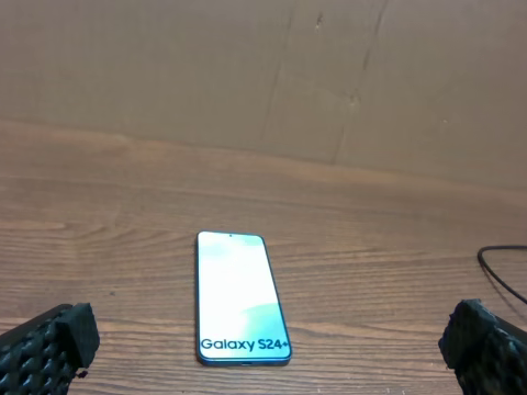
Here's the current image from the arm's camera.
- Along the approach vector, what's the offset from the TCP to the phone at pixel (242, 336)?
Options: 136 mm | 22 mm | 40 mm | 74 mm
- 136 mm
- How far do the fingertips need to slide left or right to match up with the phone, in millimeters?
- left: 11 mm
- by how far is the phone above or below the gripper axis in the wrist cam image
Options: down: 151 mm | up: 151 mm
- down: 151 mm
